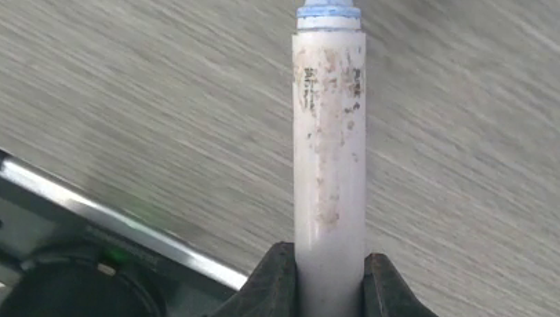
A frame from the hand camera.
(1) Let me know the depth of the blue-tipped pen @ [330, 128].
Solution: 11.5 centimeters
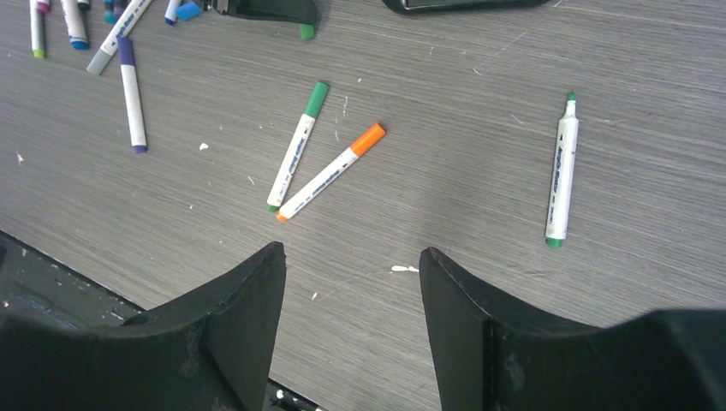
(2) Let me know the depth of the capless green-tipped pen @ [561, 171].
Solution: 26.2 centimeters
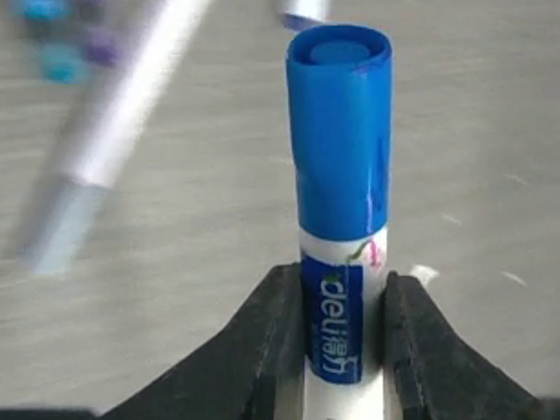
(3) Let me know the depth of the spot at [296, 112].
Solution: 11.5 centimeters
